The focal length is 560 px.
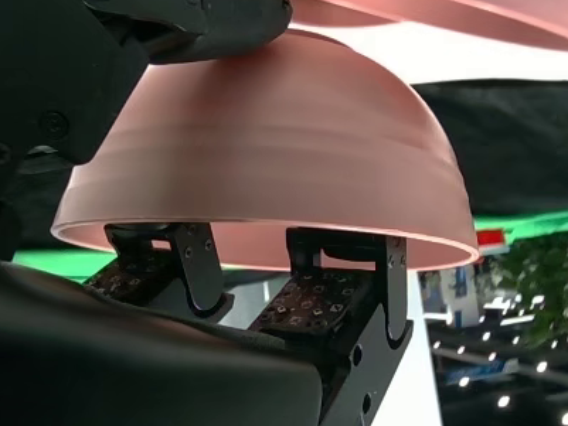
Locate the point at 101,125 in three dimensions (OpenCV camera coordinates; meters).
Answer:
(-0.026, -0.012, 0.081)

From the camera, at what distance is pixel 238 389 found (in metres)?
0.074

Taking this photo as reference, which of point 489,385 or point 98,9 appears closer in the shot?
point 98,9

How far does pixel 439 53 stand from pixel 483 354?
17.001 ft

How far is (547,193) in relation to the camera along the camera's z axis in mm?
826

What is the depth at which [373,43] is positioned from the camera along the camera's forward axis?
0.410m

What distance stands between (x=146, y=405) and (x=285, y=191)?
0.204 feet

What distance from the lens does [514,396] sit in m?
4.819

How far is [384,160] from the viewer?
130 mm

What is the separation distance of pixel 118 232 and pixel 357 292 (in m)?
0.057

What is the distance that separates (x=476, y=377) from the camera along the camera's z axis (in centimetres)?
509.4

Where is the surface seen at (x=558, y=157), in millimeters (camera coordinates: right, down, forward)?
(422, -85, 824)

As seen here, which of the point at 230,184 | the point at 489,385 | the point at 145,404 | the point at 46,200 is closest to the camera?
the point at 145,404

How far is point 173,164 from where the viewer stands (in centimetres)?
11.8

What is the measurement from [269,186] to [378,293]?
3.8 centimetres

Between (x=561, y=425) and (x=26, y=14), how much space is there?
5.355 m

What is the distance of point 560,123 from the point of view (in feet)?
2.701

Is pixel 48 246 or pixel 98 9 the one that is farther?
pixel 48 246

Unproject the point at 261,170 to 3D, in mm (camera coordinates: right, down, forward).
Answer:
(-5, -9, 118)

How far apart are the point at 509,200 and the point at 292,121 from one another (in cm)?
78.9

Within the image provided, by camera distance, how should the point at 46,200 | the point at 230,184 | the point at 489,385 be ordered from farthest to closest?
the point at 489,385, the point at 46,200, the point at 230,184

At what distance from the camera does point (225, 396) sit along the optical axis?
0.073 m
